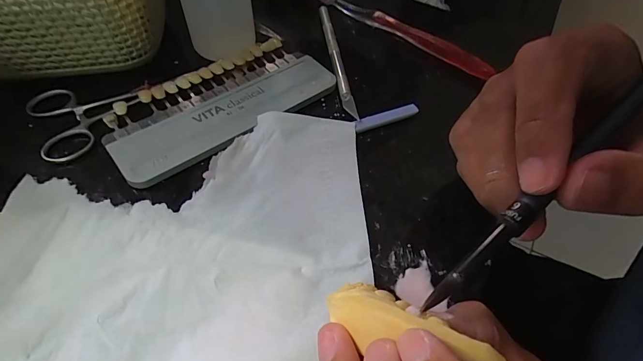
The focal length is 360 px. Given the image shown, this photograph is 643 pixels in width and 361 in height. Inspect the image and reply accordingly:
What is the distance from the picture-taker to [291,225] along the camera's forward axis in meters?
0.18

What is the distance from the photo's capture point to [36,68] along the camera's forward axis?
0.24 meters

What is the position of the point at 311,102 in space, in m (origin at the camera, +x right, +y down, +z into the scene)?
(-0.006, -0.052, 0.244)

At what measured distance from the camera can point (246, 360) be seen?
0.14 metres

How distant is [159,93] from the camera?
23.5 cm

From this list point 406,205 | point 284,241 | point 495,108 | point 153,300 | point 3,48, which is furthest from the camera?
point 3,48

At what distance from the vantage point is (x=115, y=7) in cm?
22.1

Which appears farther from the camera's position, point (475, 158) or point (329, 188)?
point (329, 188)

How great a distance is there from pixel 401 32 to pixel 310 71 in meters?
0.09

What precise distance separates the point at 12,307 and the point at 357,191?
0.17 meters

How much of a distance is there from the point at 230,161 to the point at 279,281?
7.7 cm

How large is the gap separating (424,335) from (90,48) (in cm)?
25.8

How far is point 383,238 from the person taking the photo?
0.604 feet

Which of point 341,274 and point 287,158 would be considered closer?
point 341,274

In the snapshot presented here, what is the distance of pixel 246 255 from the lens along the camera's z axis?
169 millimetres

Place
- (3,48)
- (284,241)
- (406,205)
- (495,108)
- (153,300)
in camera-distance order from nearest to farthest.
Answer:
1. (495,108)
2. (153,300)
3. (284,241)
4. (406,205)
5. (3,48)

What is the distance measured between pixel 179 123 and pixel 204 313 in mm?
121

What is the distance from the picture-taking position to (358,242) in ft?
0.57

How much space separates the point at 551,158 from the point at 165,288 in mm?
156

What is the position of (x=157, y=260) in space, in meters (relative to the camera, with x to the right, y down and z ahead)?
(-0.075, 0.037, 0.163)

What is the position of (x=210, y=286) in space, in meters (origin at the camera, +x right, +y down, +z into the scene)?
(-0.049, 0.047, 0.157)

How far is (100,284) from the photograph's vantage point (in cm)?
15.6

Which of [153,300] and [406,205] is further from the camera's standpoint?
[406,205]
